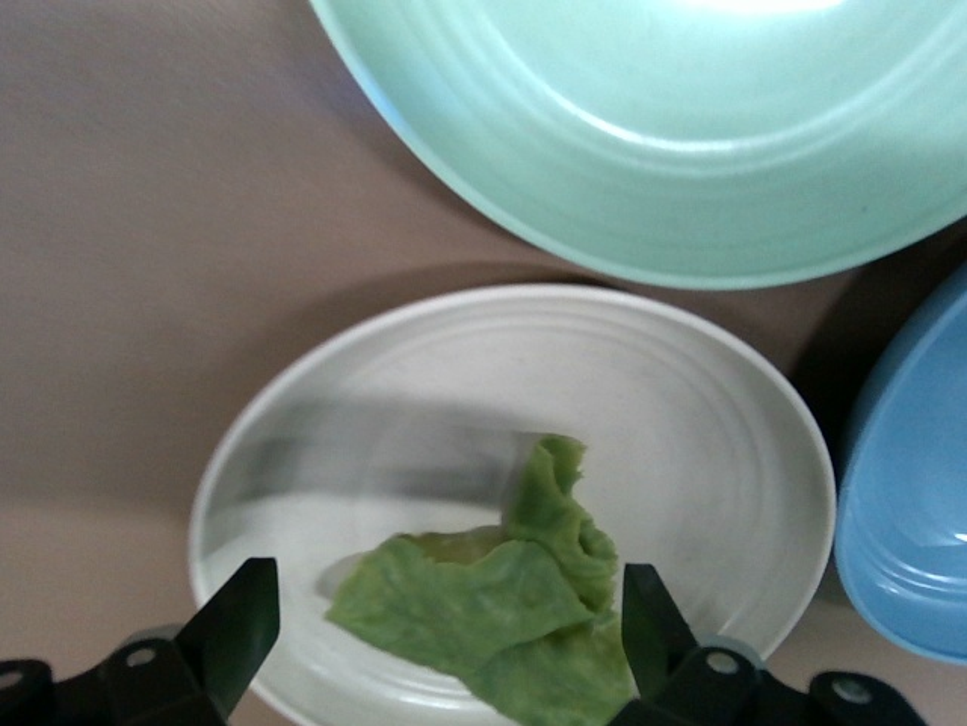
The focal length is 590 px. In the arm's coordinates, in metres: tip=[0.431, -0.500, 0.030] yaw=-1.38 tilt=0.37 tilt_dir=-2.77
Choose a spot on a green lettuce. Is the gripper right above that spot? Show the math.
Green lettuce: at (514, 598)
Where the gripper would land: (449, 520)
Offset right in the image: about 0.019 m
Offset up in the image: about -0.022 m
Image right, in the arm's axes = (cos(yaw), sin(yaw)) = (cos(-1.38), sin(-1.38)) = (0.190, -0.982)
Image up, in the arm's axes = (-sin(yaw), cos(yaw)) = (0.982, 0.190)
Move = offset right * image right + offset up * image up = 0.019 * (0.190, -0.982) + (-0.022) * (0.982, 0.190) = (-0.018, -0.023) m
Goal = tip + move = (0.431, -0.500) + (-0.018, -0.023) = (0.413, -0.523) m
Length of the move = sqrt((-0.018)^2 + (-0.023)^2) = 0.029 m
Lined up (within 0.02 m)? 0.029 >= 0.02, so no
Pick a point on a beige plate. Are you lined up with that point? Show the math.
Beige plate: at (712, 439)
Where the gripper would land: (449, 520)
Offset right in the image: about 0.082 m
Offset up in the image: about 0.028 m
Image right, in the arm's axes = (cos(yaw), sin(yaw)) = (cos(-1.38), sin(-1.38)) = (0.190, -0.982)
Image up, in the arm's axes = (-sin(yaw), cos(yaw)) = (0.982, 0.190)
Move = offset right * image right + offset up * image up = 0.082 * (0.190, -0.982) + 0.028 * (0.982, 0.190) = (0.043, -0.075) m
Goal = tip + move = (0.431, -0.500) + (0.043, -0.075) = (0.474, -0.575) m
Length of the move = sqrt(0.043^2 + (-0.075)^2) = 0.086 m
Lined up (within 0.02 m)? 0.086 >= 0.02, so no
